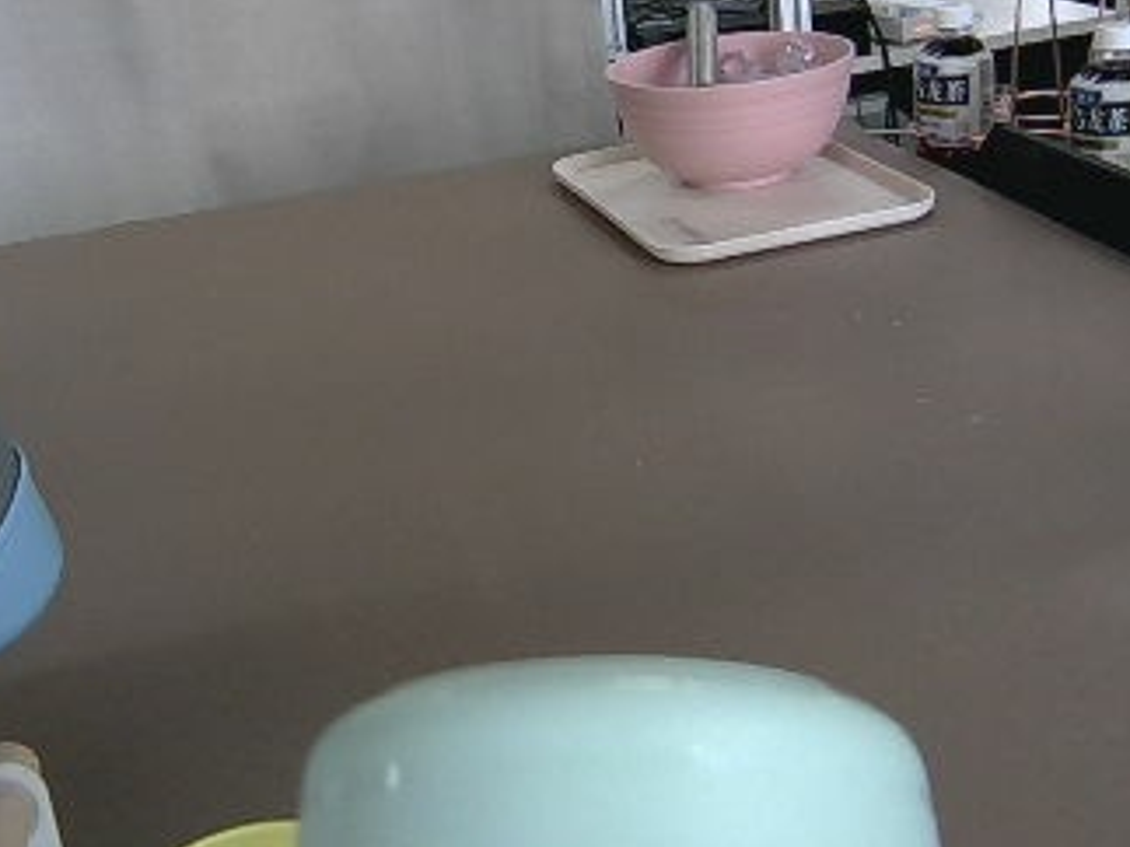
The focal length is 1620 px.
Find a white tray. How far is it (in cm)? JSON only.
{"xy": [837, 194], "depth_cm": 122.0}
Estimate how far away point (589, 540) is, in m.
0.77
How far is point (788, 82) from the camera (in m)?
1.20
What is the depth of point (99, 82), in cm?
195.7
